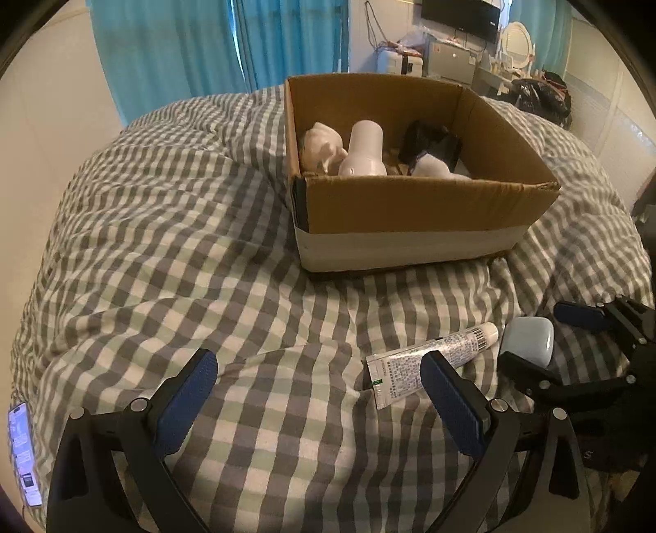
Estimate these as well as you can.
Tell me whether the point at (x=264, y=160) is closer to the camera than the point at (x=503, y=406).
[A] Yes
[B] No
[B] No
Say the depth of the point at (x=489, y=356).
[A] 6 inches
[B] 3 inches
[A] 6 inches
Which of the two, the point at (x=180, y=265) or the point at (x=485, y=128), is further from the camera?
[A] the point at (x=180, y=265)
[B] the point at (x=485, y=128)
[B] the point at (x=485, y=128)
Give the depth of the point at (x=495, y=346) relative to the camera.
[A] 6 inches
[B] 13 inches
[A] 6 inches
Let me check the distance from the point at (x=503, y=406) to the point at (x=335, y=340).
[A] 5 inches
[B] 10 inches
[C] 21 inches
[A] 5 inches
